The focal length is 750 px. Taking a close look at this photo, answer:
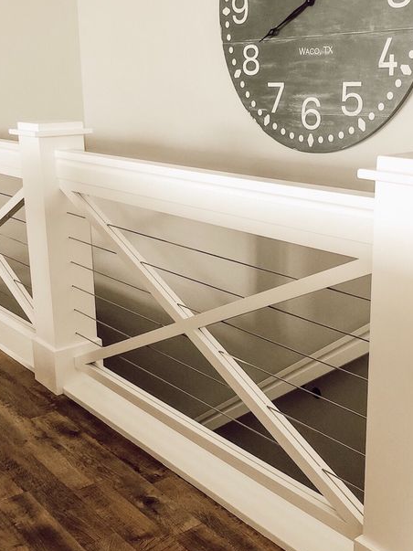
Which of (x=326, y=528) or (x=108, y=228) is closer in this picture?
(x=326, y=528)

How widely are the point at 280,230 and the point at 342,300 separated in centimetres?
152

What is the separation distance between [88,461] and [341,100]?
1524 mm

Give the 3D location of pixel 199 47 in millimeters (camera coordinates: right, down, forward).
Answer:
(-30, -1006, 3271)

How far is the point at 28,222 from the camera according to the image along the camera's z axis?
2.46 m

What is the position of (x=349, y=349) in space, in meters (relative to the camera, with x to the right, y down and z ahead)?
(0.58, 0.30, 3.01)

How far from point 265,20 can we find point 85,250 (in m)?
1.20

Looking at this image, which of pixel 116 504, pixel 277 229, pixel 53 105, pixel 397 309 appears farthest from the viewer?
pixel 53 105

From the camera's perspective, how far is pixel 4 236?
3.63 metres

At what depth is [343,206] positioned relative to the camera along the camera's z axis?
4.56ft

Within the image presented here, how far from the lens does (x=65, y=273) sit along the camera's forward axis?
242cm

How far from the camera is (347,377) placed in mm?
3301

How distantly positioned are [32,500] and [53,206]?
3.01 ft

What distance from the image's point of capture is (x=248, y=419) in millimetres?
3870

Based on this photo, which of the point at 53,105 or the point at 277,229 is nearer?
the point at 277,229

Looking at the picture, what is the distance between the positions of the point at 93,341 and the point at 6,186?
59.6 inches

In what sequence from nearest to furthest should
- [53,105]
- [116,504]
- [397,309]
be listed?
[397,309]
[116,504]
[53,105]

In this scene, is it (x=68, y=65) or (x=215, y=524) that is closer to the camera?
(x=215, y=524)

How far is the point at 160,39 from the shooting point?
137 inches

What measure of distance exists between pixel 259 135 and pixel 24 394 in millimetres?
1403

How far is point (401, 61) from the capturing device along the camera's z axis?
2.42 metres

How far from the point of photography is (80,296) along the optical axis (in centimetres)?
248

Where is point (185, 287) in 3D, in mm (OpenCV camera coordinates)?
(-101, 58, 3701)
